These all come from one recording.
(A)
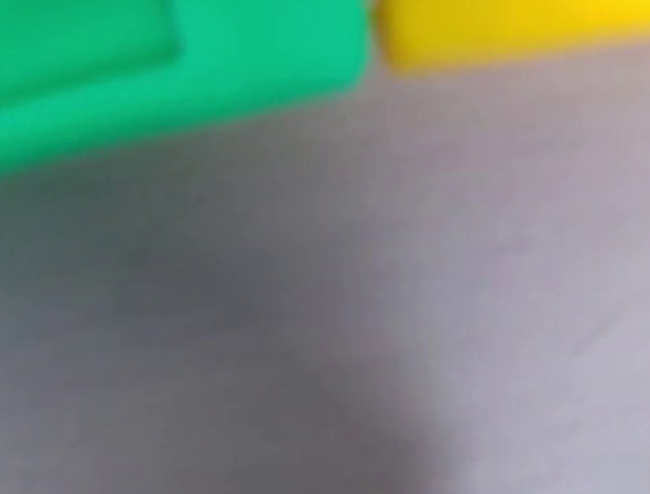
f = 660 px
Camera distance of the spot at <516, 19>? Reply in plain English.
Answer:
2.1in.
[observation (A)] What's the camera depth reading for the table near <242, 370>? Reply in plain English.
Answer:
It's about 3.4in away.
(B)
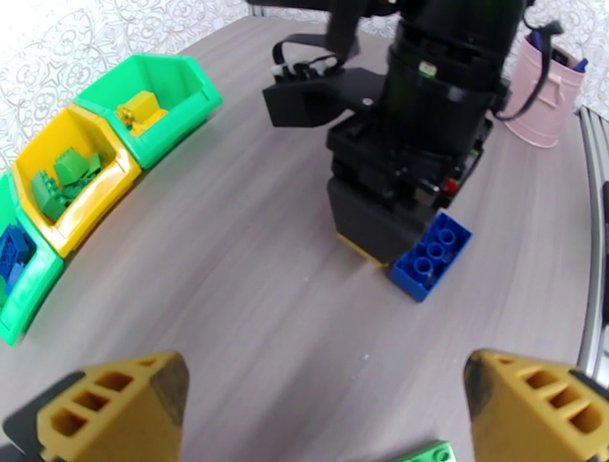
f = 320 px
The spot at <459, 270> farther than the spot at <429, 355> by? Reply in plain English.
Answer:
I'd say 1.4in.
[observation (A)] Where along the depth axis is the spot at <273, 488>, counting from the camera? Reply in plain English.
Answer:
The spot at <273, 488> sits about 3.4in away.
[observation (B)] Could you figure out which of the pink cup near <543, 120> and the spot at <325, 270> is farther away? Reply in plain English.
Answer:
My answer is the pink cup near <543, 120>.
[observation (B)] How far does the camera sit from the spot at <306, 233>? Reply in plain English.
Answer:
Its depth is about 10.0in.
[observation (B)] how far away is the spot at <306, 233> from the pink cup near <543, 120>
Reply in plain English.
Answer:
Estimated: 11.7in.
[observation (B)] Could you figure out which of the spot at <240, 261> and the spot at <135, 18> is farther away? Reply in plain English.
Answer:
I think the spot at <135, 18>.
